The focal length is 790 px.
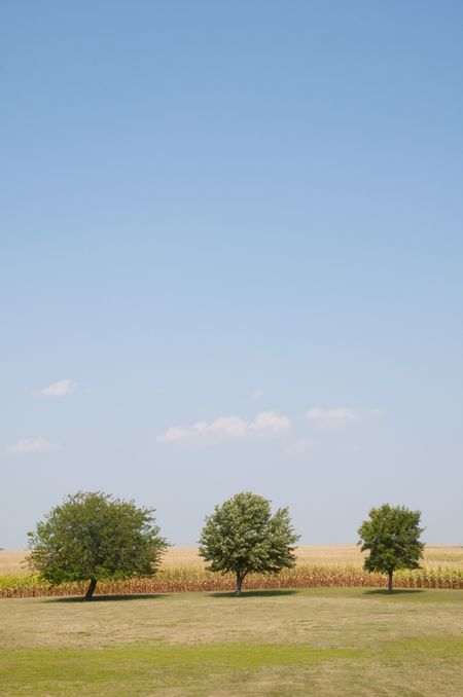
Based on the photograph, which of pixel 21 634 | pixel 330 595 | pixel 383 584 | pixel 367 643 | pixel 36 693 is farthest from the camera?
pixel 383 584

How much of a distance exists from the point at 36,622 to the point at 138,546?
20.1 meters

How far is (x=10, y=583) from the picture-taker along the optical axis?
7281cm

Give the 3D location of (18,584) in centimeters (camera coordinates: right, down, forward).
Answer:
(-1972, 2182, 7281)

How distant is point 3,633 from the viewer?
122 ft

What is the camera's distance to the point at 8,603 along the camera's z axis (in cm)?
5978

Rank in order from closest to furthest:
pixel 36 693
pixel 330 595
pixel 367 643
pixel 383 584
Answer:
1. pixel 36 693
2. pixel 367 643
3. pixel 330 595
4. pixel 383 584

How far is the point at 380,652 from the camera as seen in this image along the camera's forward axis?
2859 cm

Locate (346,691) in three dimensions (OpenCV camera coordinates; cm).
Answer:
(309, 923, 2120)

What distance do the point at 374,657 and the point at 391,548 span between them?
36594mm

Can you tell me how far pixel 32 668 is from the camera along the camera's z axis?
84.9 ft

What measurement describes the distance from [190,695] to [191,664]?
573 centimetres

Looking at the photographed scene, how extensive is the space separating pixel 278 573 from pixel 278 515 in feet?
24.8

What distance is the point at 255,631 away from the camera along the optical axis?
35.9 m

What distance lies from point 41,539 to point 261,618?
2643 centimetres

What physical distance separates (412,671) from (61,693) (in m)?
10.6

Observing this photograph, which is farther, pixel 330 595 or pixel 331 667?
pixel 330 595

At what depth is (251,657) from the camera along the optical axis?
27.8 metres

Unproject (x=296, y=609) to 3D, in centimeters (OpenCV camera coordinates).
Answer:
(391, 1563, 4722)

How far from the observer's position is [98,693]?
2120 centimetres

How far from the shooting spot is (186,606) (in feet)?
171

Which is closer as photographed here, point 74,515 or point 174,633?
point 174,633

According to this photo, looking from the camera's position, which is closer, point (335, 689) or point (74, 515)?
point (335, 689)
